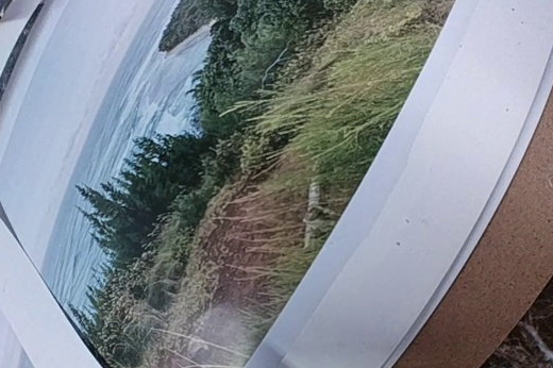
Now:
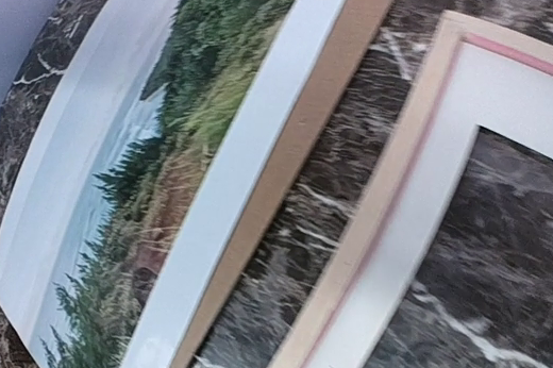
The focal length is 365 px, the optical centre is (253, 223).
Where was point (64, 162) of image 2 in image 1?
[36, 150]
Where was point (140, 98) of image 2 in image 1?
[161, 46]
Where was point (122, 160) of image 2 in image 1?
[125, 170]
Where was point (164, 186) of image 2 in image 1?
[211, 255]
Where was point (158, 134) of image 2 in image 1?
[197, 130]
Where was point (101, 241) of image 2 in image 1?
[93, 317]
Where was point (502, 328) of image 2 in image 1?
out of view
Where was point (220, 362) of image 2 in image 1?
out of view
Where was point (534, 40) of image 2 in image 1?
out of view
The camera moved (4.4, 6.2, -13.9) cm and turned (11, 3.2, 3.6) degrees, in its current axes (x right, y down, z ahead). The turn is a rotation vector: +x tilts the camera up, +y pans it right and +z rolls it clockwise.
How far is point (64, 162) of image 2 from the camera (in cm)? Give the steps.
In image 1: (36, 150)
Lens distortion: too large to triangulate
Depth ~ 32.7 cm
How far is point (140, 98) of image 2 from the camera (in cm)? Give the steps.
In image 1: (161, 46)
Lens distortion: too large to triangulate
Depth ~ 29.1 cm
